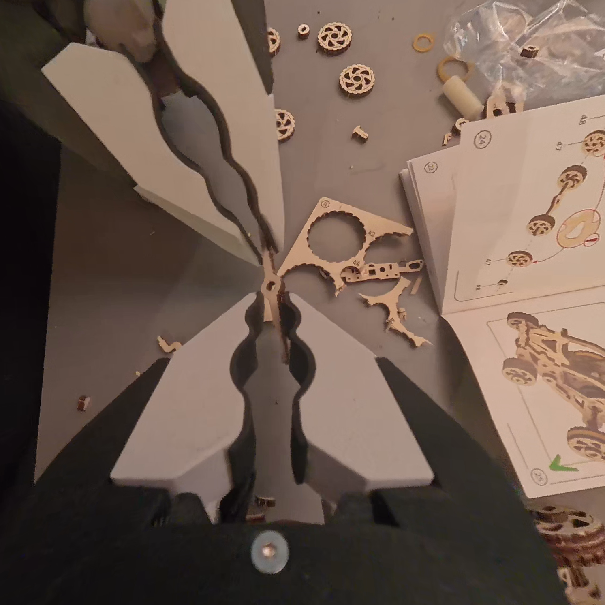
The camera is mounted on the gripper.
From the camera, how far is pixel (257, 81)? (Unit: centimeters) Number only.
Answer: 12.4
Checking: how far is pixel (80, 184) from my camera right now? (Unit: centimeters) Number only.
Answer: 20.3
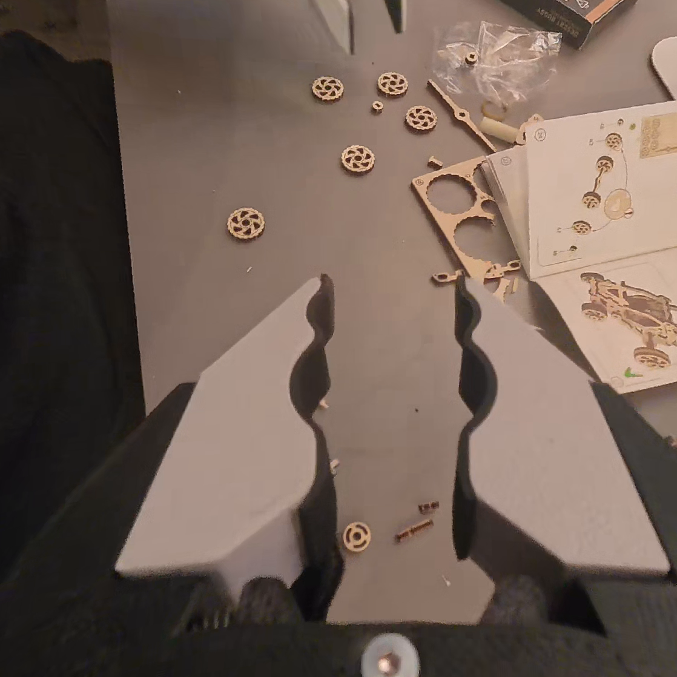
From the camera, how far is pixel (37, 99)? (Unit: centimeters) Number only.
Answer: 33.5
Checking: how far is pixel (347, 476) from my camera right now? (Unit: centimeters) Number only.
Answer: 24.6
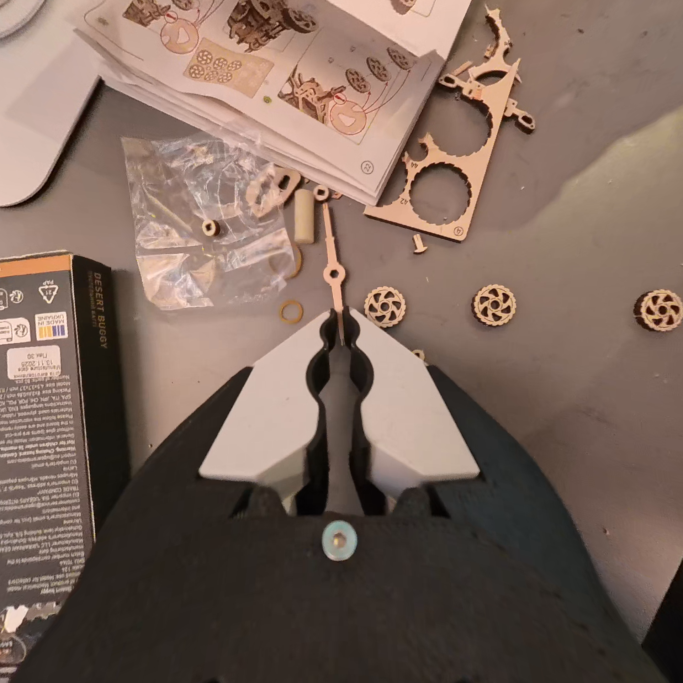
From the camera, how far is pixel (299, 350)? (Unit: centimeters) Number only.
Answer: 10.2
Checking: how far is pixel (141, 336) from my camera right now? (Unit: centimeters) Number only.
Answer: 15.6
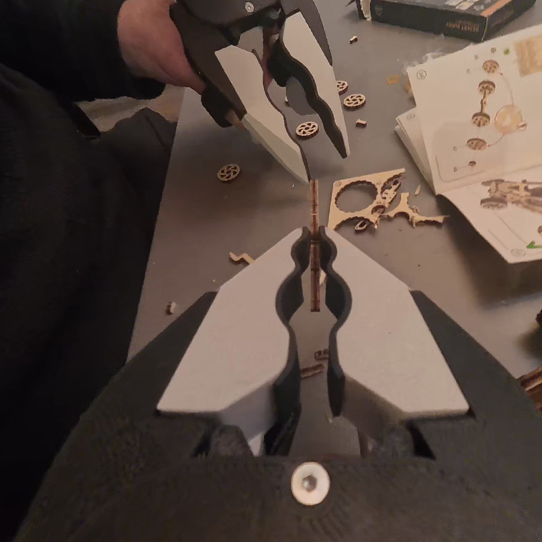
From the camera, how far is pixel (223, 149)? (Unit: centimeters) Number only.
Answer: 32.5
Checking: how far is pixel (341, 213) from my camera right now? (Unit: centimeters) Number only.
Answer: 22.9
